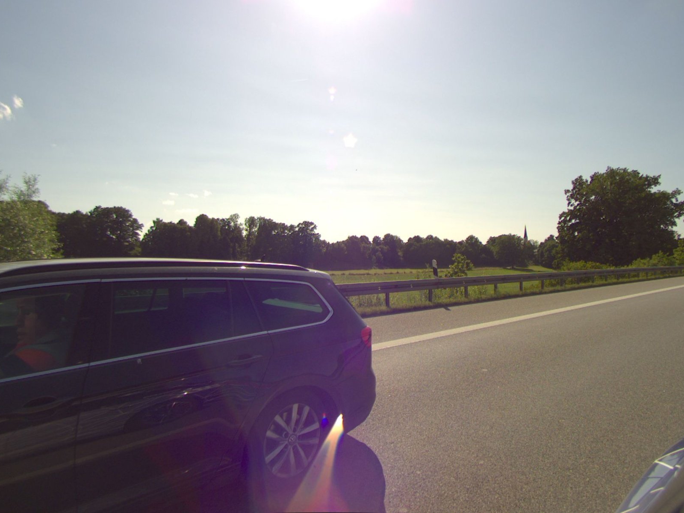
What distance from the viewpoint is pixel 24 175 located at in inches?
460

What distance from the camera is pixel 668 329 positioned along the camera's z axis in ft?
28.2

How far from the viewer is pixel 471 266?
28.7 meters

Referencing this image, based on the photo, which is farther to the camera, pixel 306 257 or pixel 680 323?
pixel 680 323

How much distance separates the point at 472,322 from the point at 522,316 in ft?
6.54

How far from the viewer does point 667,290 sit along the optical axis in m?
17.7

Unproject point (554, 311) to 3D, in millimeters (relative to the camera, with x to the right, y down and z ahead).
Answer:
(5396, 1341, 10994)

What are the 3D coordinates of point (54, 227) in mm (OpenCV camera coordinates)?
(-7517, -738, 10855)

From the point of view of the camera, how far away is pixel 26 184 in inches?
452

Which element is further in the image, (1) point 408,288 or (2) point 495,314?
(1) point 408,288

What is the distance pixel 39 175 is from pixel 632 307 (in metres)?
17.1

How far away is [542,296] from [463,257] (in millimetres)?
13417

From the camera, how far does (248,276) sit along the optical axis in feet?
8.72

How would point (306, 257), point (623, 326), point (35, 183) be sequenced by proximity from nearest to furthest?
1. point (306, 257)
2. point (623, 326)
3. point (35, 183)

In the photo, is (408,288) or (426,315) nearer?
(426,315)

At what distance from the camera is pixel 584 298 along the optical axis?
14.2m

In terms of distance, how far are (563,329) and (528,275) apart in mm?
8819

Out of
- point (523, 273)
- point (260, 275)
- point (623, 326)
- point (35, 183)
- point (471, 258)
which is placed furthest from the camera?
point (471, 258)

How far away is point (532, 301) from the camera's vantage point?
43.4ft

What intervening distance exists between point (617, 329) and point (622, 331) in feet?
0.77

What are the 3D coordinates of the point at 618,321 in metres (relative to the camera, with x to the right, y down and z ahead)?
(6.12, 1.38, 9.66)

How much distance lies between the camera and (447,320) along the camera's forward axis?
926cm

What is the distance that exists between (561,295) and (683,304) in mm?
3320
